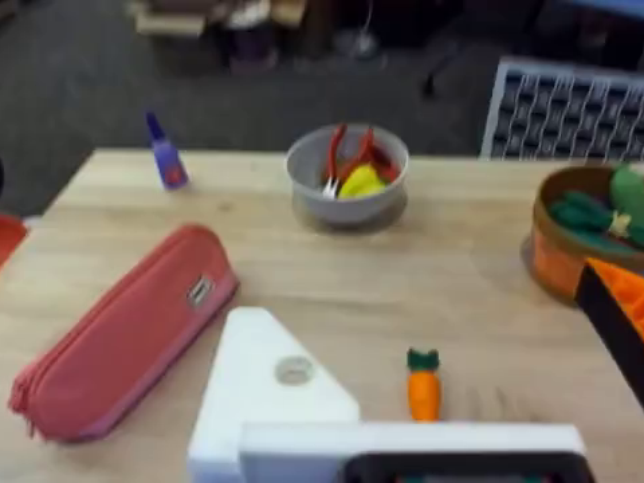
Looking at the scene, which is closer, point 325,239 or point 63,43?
point 325,239

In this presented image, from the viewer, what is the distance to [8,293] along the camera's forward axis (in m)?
0.60

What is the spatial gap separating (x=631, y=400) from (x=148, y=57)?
139.58 inches

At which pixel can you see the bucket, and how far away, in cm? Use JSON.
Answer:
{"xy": [605, 230], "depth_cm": 45.9}

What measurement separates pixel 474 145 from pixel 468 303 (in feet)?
6.42

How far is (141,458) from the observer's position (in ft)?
1.42

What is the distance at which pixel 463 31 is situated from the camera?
3250 mm

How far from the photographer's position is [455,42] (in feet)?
10.31

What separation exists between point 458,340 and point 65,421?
14.39 inches

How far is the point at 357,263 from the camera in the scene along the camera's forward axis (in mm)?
568

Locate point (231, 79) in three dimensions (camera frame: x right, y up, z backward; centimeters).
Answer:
(-54.4, 98.1, -301.9)

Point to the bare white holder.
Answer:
(264,389)

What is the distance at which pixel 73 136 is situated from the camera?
8.856 ft

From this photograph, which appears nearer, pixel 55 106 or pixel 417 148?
pixel 417 148

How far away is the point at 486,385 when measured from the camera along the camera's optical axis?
0.45 m

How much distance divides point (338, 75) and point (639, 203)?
104.78 inches

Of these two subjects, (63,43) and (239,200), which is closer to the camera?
(239,200)

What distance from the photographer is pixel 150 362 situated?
0.48 metres

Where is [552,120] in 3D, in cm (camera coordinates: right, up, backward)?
(75.9, 40.0, -156.8)

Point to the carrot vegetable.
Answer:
(424,387)
